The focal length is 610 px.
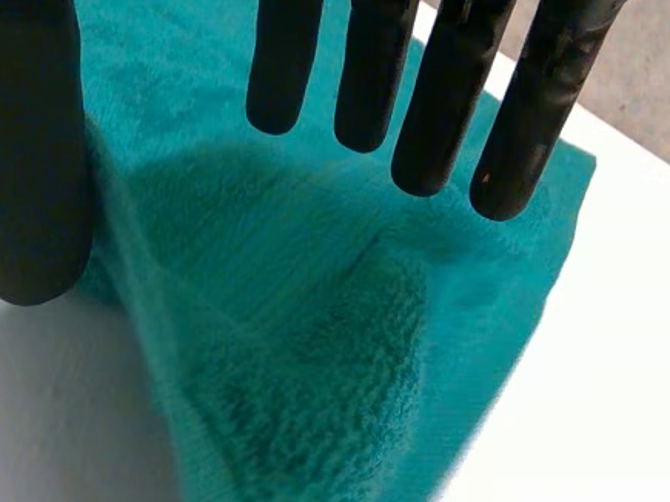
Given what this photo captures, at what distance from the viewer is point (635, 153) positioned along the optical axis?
548 millimetres

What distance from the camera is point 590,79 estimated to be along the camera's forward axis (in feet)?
1.902

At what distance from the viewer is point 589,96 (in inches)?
23.04

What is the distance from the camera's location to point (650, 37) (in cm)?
55.0

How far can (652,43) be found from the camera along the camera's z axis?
551 millimetres
